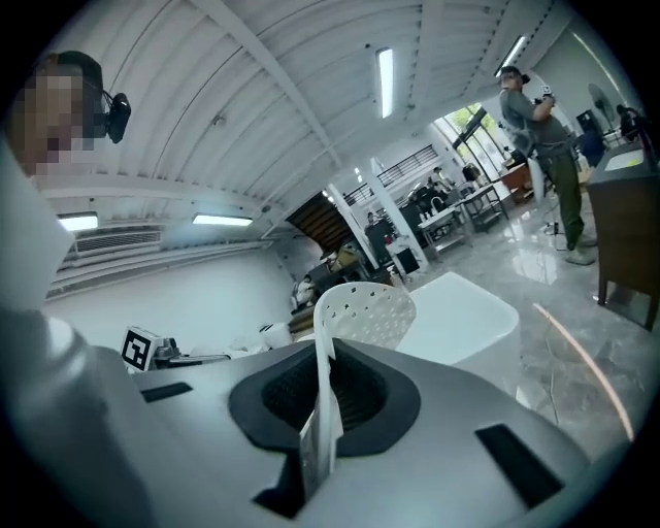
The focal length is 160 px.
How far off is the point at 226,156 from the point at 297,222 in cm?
297.3

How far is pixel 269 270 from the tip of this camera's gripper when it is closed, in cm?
498.8

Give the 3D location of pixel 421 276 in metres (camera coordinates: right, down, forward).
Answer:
(1.742, 0.284, 2.617)

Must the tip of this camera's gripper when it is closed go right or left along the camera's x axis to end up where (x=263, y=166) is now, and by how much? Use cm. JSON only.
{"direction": "left", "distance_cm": 103.2}

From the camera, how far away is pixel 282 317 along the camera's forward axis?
4.185m

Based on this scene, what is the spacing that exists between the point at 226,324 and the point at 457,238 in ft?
16.180

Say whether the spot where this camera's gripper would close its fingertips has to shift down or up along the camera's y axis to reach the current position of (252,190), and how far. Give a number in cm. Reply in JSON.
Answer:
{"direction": "up", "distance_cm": 138.4}

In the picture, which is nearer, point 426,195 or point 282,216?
point 426,195

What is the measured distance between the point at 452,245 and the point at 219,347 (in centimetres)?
523.0

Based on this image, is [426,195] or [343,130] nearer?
[343,130]

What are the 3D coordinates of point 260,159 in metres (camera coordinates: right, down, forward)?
(-1.019, -1.568, 2.031)

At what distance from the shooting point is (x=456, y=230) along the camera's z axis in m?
2.813

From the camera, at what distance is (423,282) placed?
241.9 centimetres

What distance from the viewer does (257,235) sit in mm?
4334

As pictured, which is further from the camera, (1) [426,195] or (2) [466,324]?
(1) [426,195]

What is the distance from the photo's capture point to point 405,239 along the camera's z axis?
2650 millimetres

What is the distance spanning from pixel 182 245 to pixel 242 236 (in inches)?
63.52

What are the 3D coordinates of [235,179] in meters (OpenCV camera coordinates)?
(-1.462, -1.309, 2.122)

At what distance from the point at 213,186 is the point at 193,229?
3.598 ft

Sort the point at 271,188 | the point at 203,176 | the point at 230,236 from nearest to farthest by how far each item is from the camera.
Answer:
the point at 203,176 → the point at 271,188 → the point at 230,236

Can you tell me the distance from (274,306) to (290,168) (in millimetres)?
3479

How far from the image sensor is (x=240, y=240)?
3.892 metres

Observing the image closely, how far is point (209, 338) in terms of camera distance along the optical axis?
229.5cm

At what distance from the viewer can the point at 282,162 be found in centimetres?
236.8

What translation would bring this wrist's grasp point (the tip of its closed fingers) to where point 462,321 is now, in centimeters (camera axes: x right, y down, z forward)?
(61.5, 21.5, 43.6)

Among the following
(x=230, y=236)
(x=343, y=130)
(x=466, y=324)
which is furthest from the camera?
(x=230, y=236)

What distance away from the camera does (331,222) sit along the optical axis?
4.791 meters
